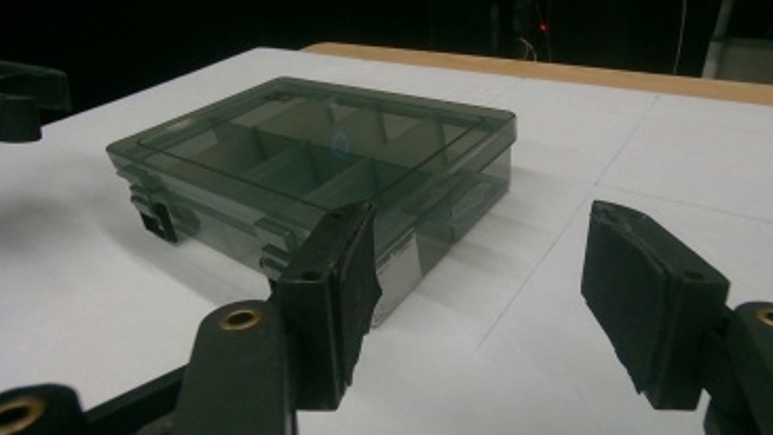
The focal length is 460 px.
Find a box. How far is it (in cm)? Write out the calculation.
Pixel: (300, 146)
Endpoints: (114, 166), (473, 221)
Span in pixels = sqrt((473 - 114)^2 + (221 - 166)^2) = 363 px
Physical span: about 20.3 cm
Depth = focal length * physical span / span in pixels = 460 * 20.3 / 363 = 25.7 cm
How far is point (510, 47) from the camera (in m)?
1.952
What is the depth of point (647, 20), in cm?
156.2
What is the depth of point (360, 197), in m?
0.225
